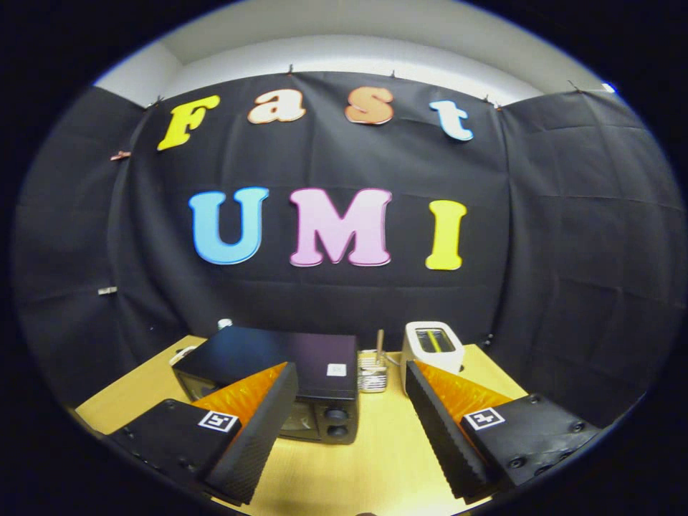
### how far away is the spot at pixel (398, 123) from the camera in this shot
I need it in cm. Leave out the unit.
82.1

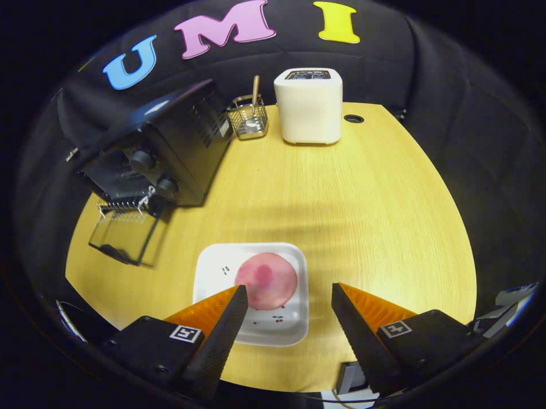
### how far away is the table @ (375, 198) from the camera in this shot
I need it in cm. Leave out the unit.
25.6

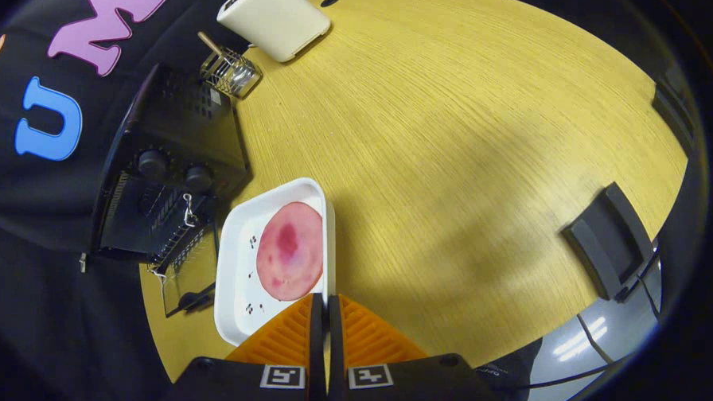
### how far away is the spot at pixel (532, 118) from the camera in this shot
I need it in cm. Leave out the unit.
17.6

